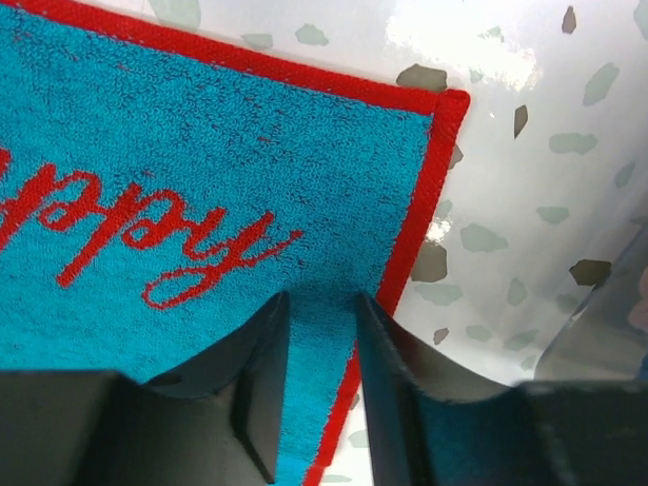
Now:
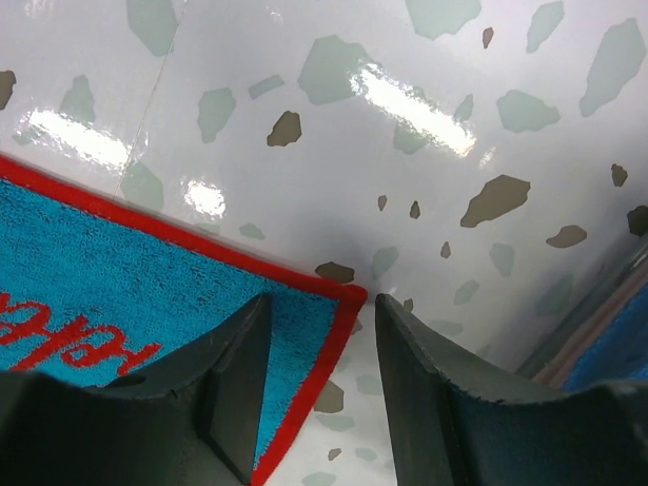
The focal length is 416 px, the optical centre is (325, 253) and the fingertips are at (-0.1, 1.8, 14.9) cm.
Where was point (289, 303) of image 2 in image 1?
[369, 129]
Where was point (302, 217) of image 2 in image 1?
[373, 3]
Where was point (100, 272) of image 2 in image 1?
[143, 119]
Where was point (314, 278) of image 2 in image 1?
[398, 88]
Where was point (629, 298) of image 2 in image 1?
out of view
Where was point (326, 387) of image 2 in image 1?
[423, 247]
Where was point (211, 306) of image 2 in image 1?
[275, 146]
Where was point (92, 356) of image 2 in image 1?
[153, 234]
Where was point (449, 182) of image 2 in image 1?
out of view
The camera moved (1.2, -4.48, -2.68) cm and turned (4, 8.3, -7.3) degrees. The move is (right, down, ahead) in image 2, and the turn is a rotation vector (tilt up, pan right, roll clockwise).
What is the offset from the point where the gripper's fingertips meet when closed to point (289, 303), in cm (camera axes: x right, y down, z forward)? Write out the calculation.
In image 1: (369, 129)
Lens distortion: small
Without the rotation = (369, 129) rotated by (-4, -8.3, 7.3) degrees = (322, 163)
Shift in y = 163 - 303 = -140 px
Pixels from centre = 163 - 253 = -90 px
Depth = (focal length * move down - pixels from centre * move ahead) / shift = (416 * (-4.48) - (-90) * (-2.68)) / (-140) = (-1863.68 - 241.2) / (-140) = -2104.88 / (-140) = 15.0 cm
Right of the camera = (x - centre x) * depth / focal length = (289 - 325) * 15.0 / 416 = -1.3 cm
Down from the camera = (y - centre y) * depth / focal length = (303 - 253) * 15.0 / 416 = 1.8 cm
Offset = (right, down, depth) - fingertips = (-1.3, 1.8, 15.0) - (-0.1, 1.8, 14.9) = (-1.2, 0.0, 0.1) cm
Would the fingertips close on that exact spot? yes
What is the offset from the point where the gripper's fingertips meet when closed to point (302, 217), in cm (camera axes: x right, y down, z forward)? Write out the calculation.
In image 1: (373, 3)
Lens distortion: small
Without the rotation = (373, 3) rotated by (-4, -8.3, 7.3) degrees = (340, 47)
Shift in y = 47 - 217 = -170 px
Pixels from centre = 47 - 253 = -206 px
Depth = (focal length * move down - pixels from centre * move ahead) / shift = (416 * (-4.48) - (-206) * (-2.68)) / (-170) = (-1863.68 - 552.08) / (-170) = -2415.76 / (-170) = 14.2 cm
Right of the camera = (x - centre x) * depth / focal length = (302 - 325) * 14.2 / 416 = -0.8 cm
Down from the camera = (y - centre y) * depth / focal length = (217 - 253) * 14.2 / 416 = -1.2 cm
Offset = (right, down, depth) - fingertips = (-0.8, -1.2, 14.2) - (-0.1, 1.8, 14.9) = (-0.7, -3.0, -0.7) cm
Would the fingertips close on that exact spot? no
